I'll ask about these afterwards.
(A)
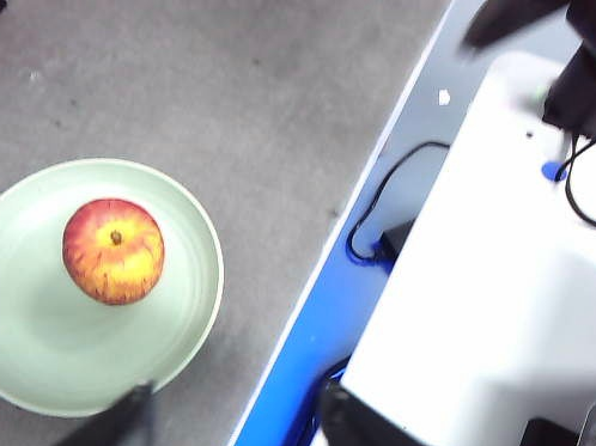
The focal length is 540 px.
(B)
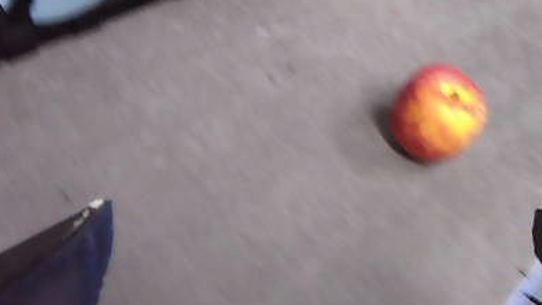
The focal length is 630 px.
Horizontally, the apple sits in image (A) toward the left.
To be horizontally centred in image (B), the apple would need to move left.
